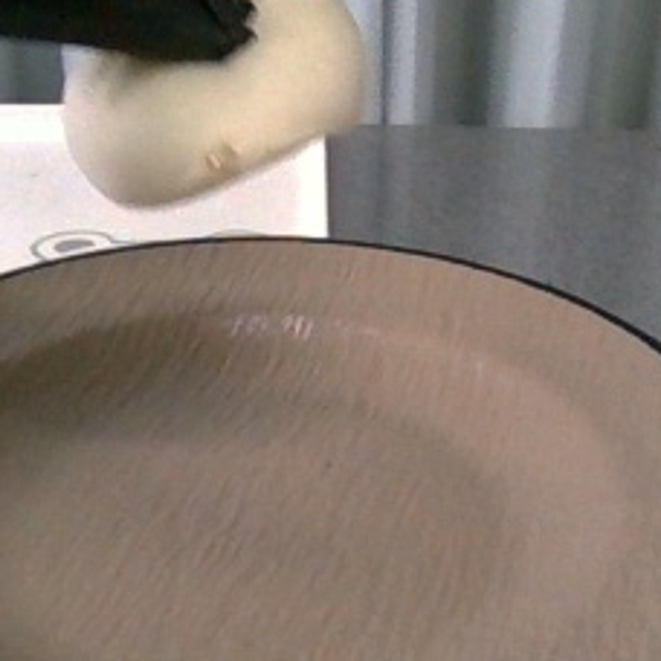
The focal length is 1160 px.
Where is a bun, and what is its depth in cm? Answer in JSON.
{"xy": [230, 79], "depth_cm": 24.5}
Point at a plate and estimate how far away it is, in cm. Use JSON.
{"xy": [247, 520], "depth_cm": 28.4}
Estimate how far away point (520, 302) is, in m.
0.316
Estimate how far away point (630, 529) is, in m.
0.240
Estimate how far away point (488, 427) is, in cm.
29.7
